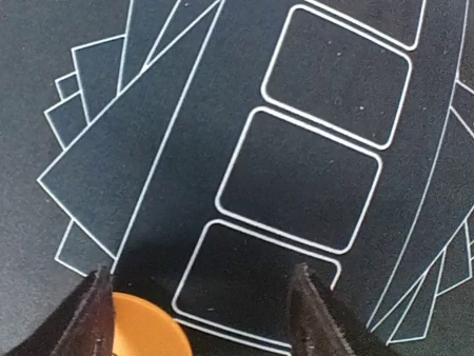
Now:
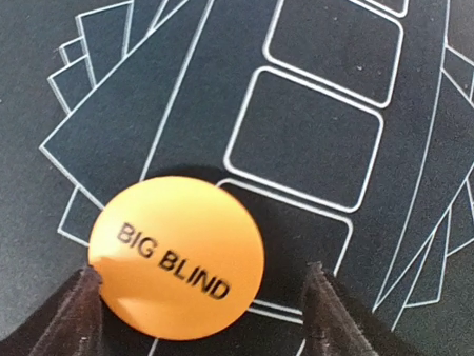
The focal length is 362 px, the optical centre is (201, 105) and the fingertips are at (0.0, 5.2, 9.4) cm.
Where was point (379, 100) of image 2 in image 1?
[380, 141]
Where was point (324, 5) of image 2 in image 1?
[328, 39]
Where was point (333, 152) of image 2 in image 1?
[327, 194]
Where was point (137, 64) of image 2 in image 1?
[130, 103]
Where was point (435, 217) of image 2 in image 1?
[429, 257]
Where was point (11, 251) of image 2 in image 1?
[12, 274]
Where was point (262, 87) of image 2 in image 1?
[257, 129]
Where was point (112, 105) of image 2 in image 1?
[105, 144]
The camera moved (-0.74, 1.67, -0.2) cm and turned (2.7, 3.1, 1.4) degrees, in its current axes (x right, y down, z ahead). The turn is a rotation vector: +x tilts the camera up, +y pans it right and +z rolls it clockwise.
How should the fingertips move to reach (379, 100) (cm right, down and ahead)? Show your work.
In image 1: (380, 141)
Lens distortion: noticeable, but triangulation still works here
With the camera's turn undone = (380, 141) rotated by (-2.7, -3.1, -1.4) degrees = (358, 153)
Disparity in y = 153 − 100 = 53 px
Pixels from centre = 153 − 105 = 48 px
Depth = (focal length × move down − pixels from centre × move ahead) / disparity = (362 × 1.67 − 48 × (-0.2)) / 53 = (604.54 − (-9.6)) / 53 = 614.14 / 53 = 11.6 cm
Right of the camera ≈ 6.2 cm
Down from the camera ≈ -0.2 cm
Offset = (right, down, depth) − fingertips = (6.2, -0.2, 11.6) − (0.0, 5.2, 9.4) = (6.2, -5.4, 2.2) cm
Would the fingertips close on that exact spot? no
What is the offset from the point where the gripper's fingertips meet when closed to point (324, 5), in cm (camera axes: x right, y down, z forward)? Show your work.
In image 1: (328, 39)
Lens distortion: noticeable, but triangulation still works here
With the camera's turn undone = (328, 39) rotated by (-2.7, -3.1, -1.4) degrees = (304, 55)
Disparity in y = 55 − 5 = 50 px
Pixels from centre = 55 − 105 = -50 px
Depth = (focal length × move down − pixels from centre × move ahead) / disparity = (362 × 1.67 − (-50) × (-0.2)) / 50 = (604.54 − 10) / 50 = 594.54 / 50 = 11.9 cm
Right of the camera ≈ 4.4 cm
Down from the camera ≈ -3.5 cm
Offset = (right, down, depth) − fingertips = (4.4, -3.5, 11.9) − (0.0, 5.2, 9.4) = (4.4, -8.7, 2.5) cm
Would the fingertips close on that exact spot? no
